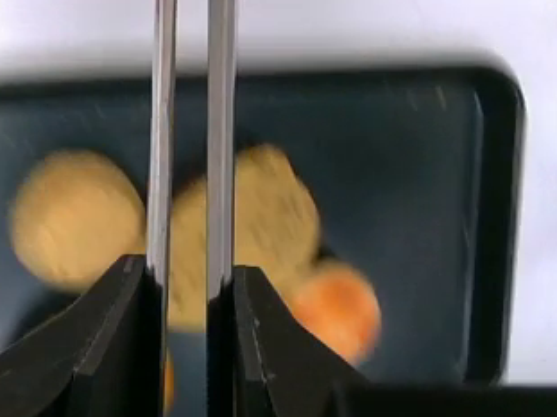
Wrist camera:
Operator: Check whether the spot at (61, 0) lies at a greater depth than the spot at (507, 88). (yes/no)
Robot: No
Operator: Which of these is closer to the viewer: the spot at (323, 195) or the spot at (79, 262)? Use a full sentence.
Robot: Comparing how far the spot at (323, 195) and the spot at (79, 262) are from the camera, the nearer is the spot at (79, 262).
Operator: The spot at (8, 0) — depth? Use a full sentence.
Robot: The spot at (8, 0) lies at roughly 0.332 m from the camera.
